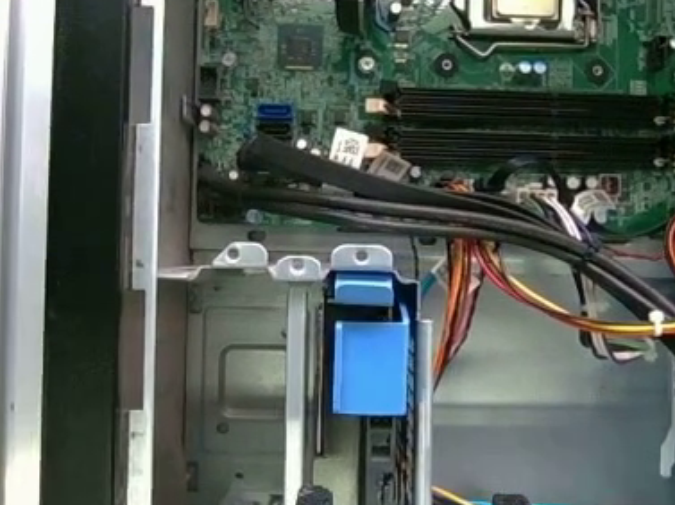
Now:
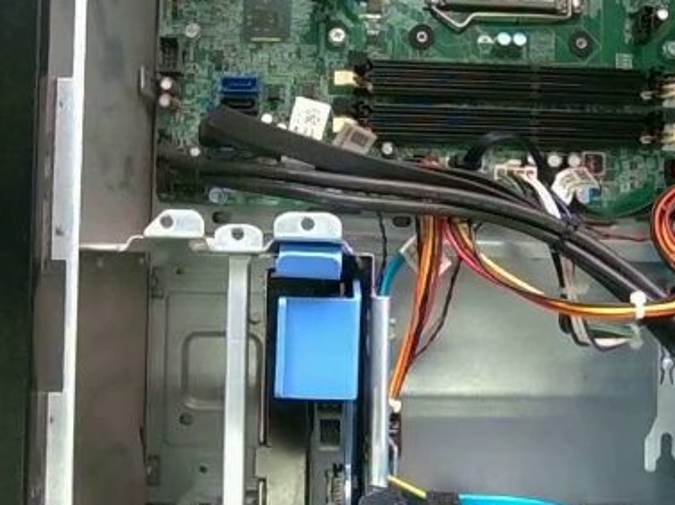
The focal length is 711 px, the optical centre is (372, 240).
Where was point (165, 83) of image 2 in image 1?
[205, 110]
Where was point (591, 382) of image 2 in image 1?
[608, 392]
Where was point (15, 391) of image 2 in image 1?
[102, 408]
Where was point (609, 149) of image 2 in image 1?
[625, 171]
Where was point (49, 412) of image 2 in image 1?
[131, 428]
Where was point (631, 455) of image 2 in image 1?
[645, 462]
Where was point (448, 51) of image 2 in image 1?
[471, 78]
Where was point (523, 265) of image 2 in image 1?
[545, 283]
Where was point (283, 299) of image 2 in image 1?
[340, 324]
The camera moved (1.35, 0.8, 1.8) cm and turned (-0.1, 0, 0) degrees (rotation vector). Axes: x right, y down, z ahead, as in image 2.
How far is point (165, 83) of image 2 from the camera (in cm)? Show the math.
Same point in image 1: (205, 110)
Lens distortion: small
With the camera's turn undone = (205, 110) rotated by (0.1, 0, 0) degrees = (205, 109)
Disparity in x = 205 - 165 = 40 px
Pixels from centre = 205 - 372 = -167 px
Depth = (focal length * move right - pixels from centre * move ahead) / disparity = (711 * 1.35 - (-167) * 1.8) / 40 = (959.85 - (-300.6)) / 40 = 1260.45 / 40 = 31.5 cm
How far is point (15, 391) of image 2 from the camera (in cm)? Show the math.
Same point in image 1: (102, 408)
Lens distortion: small
With the camera's turn undone = (102, 408) rotated by (0.1, 0, 0) degrees = (102, 407)
Disparity in x = 102 - 15 = 87 px
Pixels from centre = 102 - 372 = -270 px
Depth = (focal length * move right - pixels from centre * move ahead) / disparity = (711 * 1.35 - (-270) * 1.8) / 87 = (959.85 - (-486)) / 87 = 1445.85 / 87 = 16.6 cm
